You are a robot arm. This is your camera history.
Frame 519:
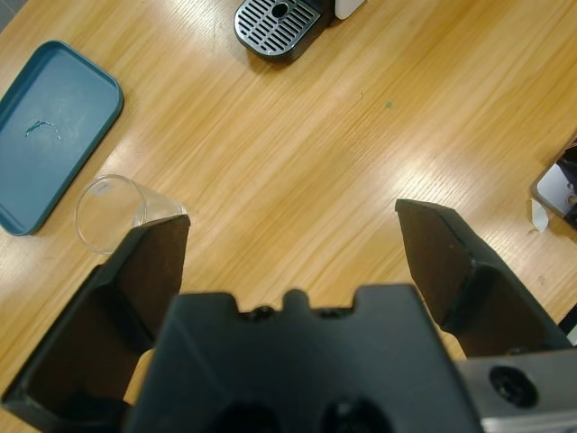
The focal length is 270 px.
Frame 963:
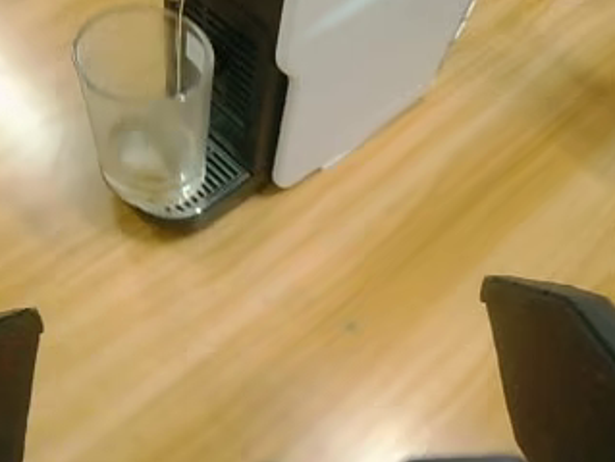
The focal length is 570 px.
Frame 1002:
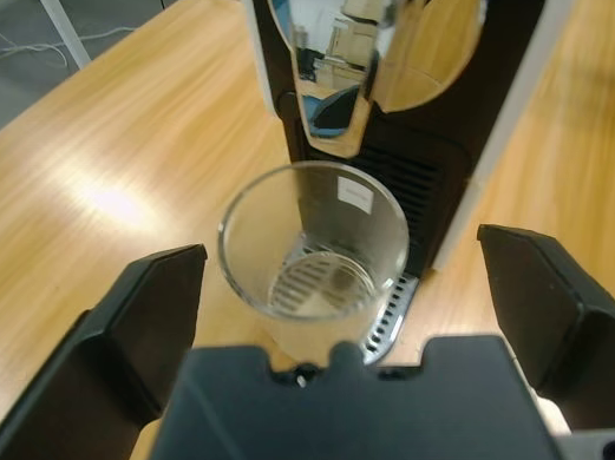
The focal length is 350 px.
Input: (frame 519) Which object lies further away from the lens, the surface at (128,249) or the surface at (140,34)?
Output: the surface at (140,34)
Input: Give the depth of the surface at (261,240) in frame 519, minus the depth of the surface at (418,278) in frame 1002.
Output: 95 mm
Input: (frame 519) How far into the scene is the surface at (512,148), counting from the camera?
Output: approx. 278 mm
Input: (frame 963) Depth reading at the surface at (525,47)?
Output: approx. 576 mm
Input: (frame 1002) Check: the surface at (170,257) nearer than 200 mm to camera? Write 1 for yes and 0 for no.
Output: 1
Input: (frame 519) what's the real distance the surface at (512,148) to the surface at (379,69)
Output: approx. 165 mm
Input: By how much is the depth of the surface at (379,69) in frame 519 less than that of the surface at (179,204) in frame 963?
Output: 63 mm
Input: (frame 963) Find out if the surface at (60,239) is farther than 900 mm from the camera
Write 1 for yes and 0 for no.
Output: 0
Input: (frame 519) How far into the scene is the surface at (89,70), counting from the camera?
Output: approx. 345 mm
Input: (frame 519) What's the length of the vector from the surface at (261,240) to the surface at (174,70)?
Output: approx. 240 mm
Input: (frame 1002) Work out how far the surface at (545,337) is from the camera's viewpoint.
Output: approx. 76 mm
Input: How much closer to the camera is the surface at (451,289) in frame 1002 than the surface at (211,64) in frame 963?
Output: 82 mm
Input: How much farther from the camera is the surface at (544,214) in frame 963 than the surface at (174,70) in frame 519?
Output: 126 mm
